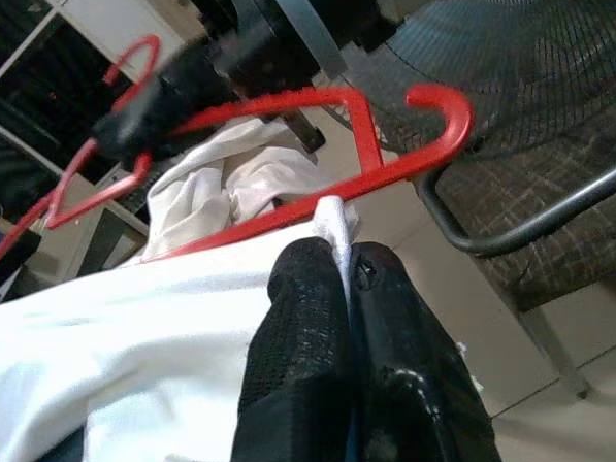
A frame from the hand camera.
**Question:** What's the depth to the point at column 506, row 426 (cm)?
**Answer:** ~78.7 cm

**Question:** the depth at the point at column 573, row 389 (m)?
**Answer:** ~0.732 m

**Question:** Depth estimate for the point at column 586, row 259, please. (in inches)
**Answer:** ~19.8 in

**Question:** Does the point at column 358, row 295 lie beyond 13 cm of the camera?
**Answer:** No

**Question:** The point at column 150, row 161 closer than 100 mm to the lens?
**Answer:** No

